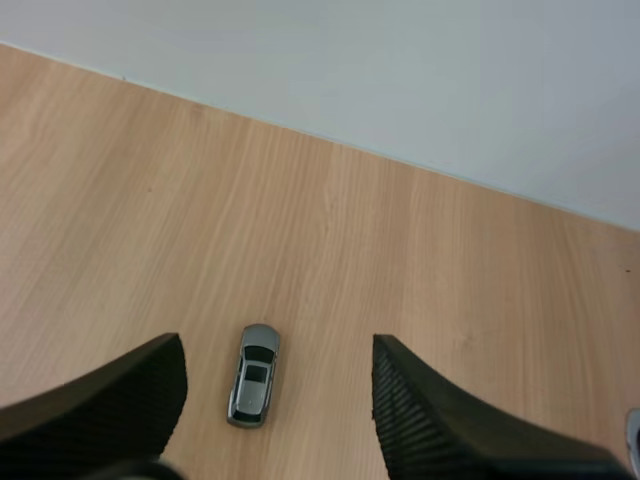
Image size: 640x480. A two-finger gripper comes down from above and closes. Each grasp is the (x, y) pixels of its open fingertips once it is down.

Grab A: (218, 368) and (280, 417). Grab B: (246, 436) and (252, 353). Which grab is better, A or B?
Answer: A

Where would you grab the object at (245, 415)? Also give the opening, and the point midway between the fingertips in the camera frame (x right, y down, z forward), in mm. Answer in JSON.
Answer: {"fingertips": [[219, 370], [287, 379]], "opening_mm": 47, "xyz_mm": [-47, 91, 267]}

